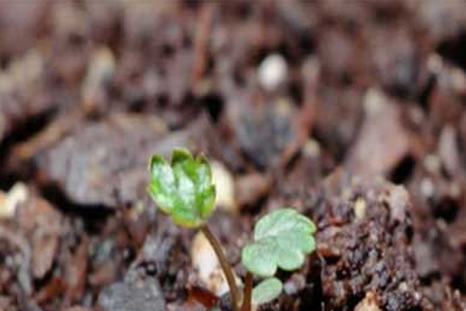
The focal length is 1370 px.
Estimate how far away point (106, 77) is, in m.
0.15
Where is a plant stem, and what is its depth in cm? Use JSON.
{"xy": [223, 265], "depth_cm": 10.6}
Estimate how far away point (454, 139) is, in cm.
14.0
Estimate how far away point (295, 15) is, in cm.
15.6
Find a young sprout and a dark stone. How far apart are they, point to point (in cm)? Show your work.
Young sprout: at (257, 255), depth ≈ 10.4 cm
Dark stone: at (135, 306), depth ≈ 11.5 cm
Difference across the image ≈ 1.1 cm
Depth difference = 11.5 - 10.4 = 1.1 cm
Straight-line distance = √(difference across the image² + depth difference²) = √(1.1² + 1.1²) = 1.6 cm
